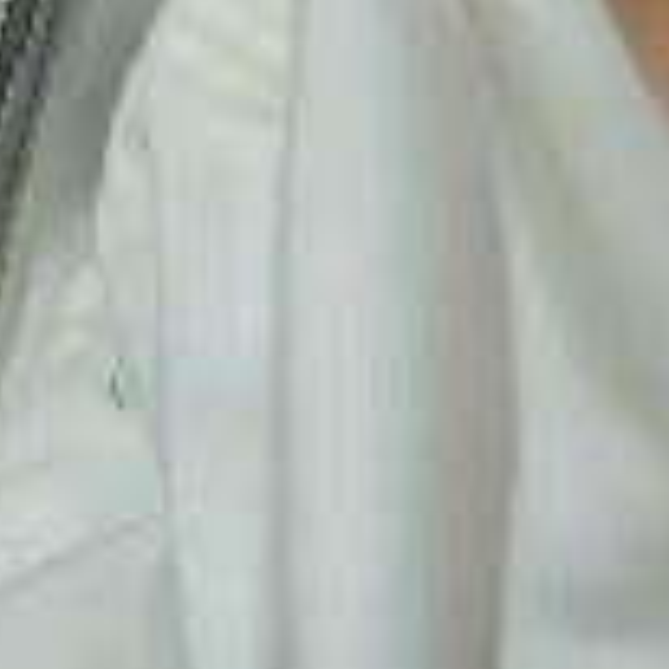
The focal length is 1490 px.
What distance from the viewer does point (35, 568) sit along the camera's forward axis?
0.472m

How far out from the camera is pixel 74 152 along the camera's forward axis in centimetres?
67.8

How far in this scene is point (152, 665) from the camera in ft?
1.408

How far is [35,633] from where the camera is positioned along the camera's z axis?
45.3 centimetres

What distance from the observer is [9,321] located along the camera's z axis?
0.608m

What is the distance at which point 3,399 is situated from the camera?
1.874ft

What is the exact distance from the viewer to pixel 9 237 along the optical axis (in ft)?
2.134

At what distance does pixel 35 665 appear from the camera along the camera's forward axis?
1.461 ft

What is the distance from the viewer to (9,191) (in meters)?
0.674
